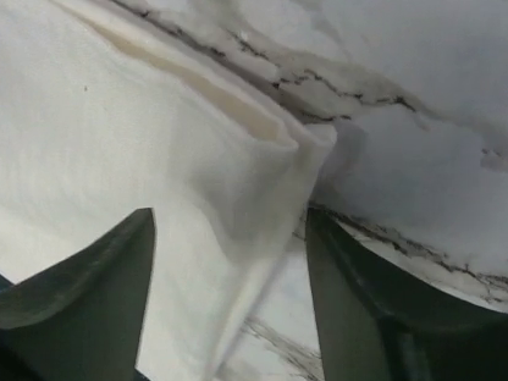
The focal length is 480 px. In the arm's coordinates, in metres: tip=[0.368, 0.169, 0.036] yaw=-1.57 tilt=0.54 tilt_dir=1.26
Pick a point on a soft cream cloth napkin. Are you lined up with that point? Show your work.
Soft cream cloth napkin: at (56, 117)
Spot straight below the gripper: (242, 202)
Gap right in the image ≈ -0.084 m
Gap up in the image ≈ 0.004 m
Image right, in the arm's axes = (cos(yaw), sin(yaw)) = (cos(-1.57), sin(-1.57)) = (0.001, -1.000)
Image up, in the arm's axes = (-sin(yaw), cos(yaw)) = (1.000, 0.001)
Move = gap right * image right + gap up * image up = -0.084 * (0.001, -1.000) + 0.004 * (1.000, 0.001) = (0.004, 0.084) m
Goal = tip + move = (0.368, 0.169) + (0.004, 0.084) = (0.372, 0.253) m
Distance to move = sqrt(0.004^2 + 0.084^2) = 0.084 m
Lined up (within 0.02 m)? 0.084 >= 0.02, so no
